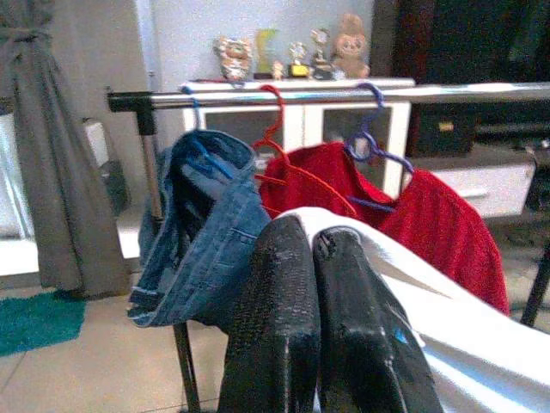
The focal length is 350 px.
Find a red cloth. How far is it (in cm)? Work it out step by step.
Position in the image: (432, 221)
Endpoints: (270, 161), (499, 256)
Apparent size = √((499 - 270)² + (256 - 161)²) = 248 px
Actual size ≈ 32.2 cm
Depth = focal length × actual size / apparent size = 350 × 32.2 / 248 = 45.4 cm
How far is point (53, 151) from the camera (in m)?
1.085
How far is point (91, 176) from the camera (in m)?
1.146
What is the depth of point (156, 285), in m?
0.453
